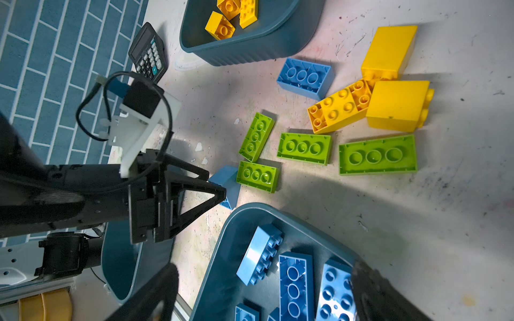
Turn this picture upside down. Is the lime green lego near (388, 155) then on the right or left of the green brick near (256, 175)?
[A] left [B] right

[A]

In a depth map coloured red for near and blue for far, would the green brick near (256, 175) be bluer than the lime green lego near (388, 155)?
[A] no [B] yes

[B]

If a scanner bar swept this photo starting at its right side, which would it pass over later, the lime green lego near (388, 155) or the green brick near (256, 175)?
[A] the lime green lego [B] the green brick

[B]

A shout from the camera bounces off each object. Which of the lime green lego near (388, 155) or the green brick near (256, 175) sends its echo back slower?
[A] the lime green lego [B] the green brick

[B]

